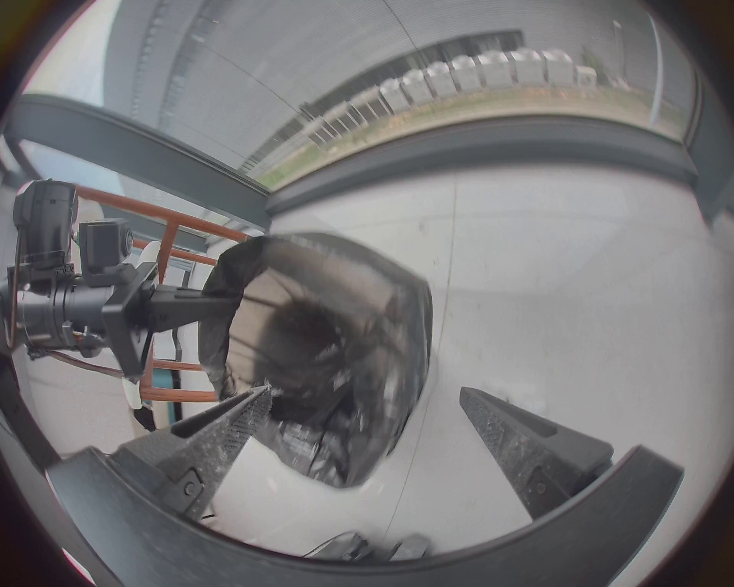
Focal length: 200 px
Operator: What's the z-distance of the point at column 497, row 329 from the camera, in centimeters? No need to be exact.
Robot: 30
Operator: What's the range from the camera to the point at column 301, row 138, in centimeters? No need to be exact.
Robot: 47
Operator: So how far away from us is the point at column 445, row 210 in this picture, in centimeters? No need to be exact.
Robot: 39
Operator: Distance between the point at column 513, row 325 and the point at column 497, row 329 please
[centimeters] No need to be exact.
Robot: 3
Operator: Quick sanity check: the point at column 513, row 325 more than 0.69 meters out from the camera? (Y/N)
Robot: N
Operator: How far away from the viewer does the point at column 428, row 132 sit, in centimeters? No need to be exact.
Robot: 39
